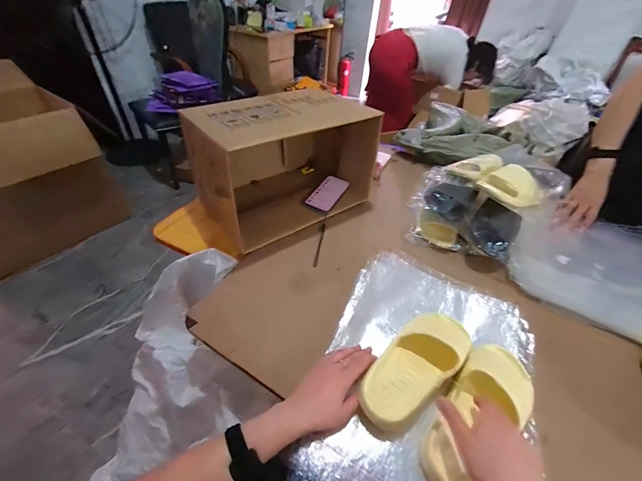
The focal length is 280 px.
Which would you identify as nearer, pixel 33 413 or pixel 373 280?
pixel 373 280

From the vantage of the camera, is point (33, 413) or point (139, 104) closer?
point (33, 413)

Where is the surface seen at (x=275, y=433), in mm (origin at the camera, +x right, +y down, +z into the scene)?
(-63, 265, 390)

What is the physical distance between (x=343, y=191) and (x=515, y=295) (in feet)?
1.661

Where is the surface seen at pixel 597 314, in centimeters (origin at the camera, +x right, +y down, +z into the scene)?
(64.5, 17.4, 66.2)

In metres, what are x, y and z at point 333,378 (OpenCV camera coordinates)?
(0.019, 0.213, 0.438)

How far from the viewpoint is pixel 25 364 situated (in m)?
1.090

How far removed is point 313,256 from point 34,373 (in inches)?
48.98

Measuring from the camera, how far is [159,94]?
6.070 ft

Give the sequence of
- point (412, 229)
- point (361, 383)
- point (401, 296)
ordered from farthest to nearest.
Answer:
point (412, 229), point (401, 296), point (361, 383)

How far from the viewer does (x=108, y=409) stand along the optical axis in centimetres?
104.8

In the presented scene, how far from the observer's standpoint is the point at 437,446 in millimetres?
395

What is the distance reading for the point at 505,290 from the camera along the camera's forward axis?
2.204ft

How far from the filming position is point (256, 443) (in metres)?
0.380

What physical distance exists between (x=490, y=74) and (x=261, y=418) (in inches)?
103.03

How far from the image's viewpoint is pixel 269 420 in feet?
1.299

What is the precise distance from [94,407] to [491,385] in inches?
51.25

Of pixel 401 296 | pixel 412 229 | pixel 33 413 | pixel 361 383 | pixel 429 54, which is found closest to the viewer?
pixel 361 383

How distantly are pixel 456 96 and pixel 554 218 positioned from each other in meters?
1.607

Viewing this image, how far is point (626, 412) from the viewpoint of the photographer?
0.524m

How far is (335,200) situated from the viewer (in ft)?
2.662

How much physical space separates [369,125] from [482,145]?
619 millimetres

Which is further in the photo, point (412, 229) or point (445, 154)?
point (445, 154)
